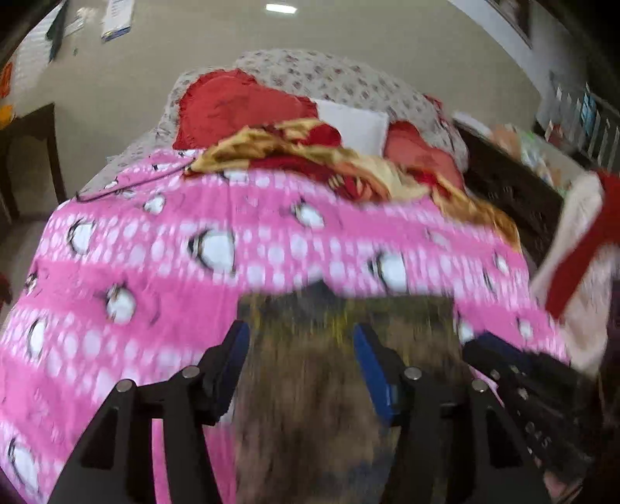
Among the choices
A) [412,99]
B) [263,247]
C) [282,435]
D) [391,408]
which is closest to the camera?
[391,408]

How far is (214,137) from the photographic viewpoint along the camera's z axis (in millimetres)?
547

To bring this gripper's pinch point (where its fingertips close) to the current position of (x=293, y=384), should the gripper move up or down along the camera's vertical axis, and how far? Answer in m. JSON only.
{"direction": "down", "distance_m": 0.050}

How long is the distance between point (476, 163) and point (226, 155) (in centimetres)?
134.6

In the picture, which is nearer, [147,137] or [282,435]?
[282,435]

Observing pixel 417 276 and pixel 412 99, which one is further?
pixel 412 99

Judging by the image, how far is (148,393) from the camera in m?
0.064

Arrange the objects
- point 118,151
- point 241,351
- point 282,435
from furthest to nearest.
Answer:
point 118,151, point 282,435, point 241,351

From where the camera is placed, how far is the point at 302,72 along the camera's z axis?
24.66 inches

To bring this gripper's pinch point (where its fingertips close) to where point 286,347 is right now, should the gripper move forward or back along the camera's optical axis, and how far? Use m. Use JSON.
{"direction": "forward", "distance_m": 0.042}

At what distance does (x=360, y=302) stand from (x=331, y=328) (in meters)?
0.042

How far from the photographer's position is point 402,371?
74 millimetres

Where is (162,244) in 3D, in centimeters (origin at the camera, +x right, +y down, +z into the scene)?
(-14.0, -2.1, 21.3)

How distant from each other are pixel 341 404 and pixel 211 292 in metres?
0.146

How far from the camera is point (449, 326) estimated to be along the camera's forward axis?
0.714 ft

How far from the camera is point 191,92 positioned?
56.7cm

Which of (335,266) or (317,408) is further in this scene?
(335,266)

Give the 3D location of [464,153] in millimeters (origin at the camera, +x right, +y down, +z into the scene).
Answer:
(812, -548, 864)

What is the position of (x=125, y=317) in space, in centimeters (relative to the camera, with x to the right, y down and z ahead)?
(-15.2, 4.5, 16.3)

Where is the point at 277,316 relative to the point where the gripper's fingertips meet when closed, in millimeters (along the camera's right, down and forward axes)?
(-17, 6, 57)

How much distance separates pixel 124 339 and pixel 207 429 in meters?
0.099

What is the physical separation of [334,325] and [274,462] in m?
0.118

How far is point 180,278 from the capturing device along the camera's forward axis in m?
0.205

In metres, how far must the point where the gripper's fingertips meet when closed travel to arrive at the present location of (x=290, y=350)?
0.051

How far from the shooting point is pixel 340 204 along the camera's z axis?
0.303 meters

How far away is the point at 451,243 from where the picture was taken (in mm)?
291

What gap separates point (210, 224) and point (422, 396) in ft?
0.758
